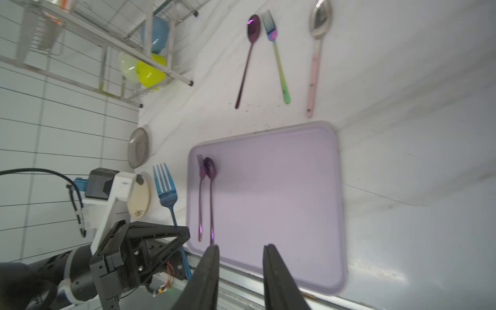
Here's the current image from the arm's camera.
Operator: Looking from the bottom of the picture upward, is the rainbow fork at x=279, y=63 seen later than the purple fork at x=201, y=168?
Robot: yes
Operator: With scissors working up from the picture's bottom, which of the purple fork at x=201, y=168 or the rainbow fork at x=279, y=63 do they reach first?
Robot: the purple fork
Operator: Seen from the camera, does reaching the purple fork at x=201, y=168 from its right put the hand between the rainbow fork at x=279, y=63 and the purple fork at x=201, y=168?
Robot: yes
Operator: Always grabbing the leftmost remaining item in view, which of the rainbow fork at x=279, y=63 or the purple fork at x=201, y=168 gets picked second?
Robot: the rainbow fork
